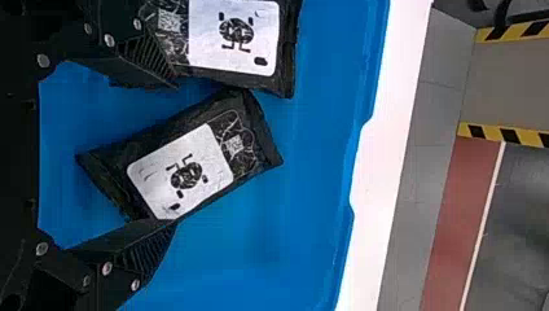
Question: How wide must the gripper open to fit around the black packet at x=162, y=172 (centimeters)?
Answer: About 7.0 centimetres

